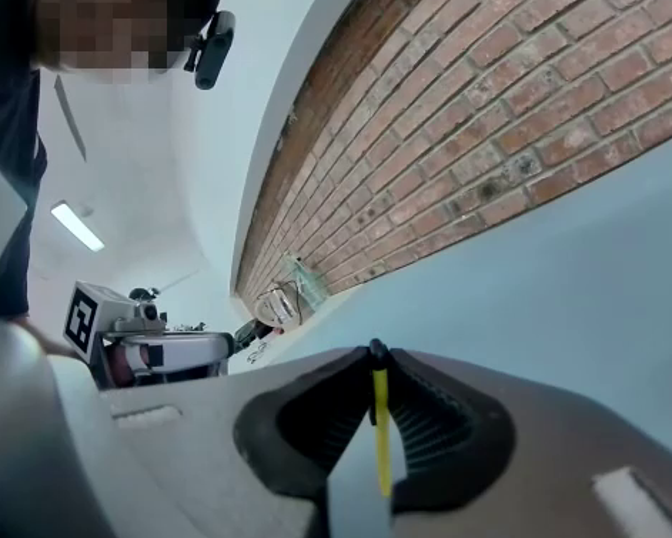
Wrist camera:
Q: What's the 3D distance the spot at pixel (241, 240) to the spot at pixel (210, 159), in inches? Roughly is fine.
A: Around 24 inches.
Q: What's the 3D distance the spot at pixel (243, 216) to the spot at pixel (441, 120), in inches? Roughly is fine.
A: Around 45 inches.
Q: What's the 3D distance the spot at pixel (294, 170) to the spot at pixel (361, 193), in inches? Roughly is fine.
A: Around 14 inches.
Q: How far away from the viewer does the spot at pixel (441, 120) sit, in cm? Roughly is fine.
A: Roughly 36 centimetres from the viewpoint.
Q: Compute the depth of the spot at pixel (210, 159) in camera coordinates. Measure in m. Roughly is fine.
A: Around 1.16 metres.
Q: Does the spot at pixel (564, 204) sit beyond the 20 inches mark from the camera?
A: nope
